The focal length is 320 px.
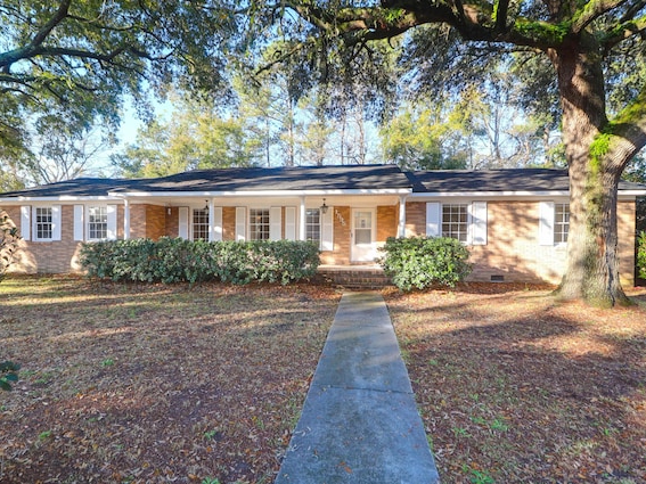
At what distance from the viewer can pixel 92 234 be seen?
11651 mm

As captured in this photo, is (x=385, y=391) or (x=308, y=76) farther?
(x=308, y=76)

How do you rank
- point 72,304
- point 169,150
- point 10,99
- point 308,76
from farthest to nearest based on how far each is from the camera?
point 169,150
point 10,99
point 308,76
point 72,304

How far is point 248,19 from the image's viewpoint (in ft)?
20.4

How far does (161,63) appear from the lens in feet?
31.0

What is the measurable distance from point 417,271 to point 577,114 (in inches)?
180

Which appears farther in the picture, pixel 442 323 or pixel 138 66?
pixel 138 66

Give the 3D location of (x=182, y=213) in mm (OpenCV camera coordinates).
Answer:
(-5425, -1100, 12346)

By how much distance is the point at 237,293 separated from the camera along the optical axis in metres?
8.14

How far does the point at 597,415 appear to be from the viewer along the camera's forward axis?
2.90 metres

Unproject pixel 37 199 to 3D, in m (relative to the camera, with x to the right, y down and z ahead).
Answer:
(-10.18, -1.50, 11.26)

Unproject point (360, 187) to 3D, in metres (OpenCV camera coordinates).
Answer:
(1.06, -1.55, 9.19)

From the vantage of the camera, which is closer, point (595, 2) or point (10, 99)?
point (595, 2)

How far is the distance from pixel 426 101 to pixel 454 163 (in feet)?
32.8

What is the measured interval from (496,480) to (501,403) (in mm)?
1035

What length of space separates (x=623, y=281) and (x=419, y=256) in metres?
6.82

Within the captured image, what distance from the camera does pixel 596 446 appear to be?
8.21 feet

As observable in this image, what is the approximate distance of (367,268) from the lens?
10.6 m

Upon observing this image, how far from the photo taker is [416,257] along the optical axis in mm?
7942

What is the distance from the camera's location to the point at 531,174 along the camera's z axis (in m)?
11.8

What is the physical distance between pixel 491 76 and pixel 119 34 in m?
11.2

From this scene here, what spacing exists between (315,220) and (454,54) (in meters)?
6.74

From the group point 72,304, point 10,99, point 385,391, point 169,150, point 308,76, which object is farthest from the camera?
point 169,150
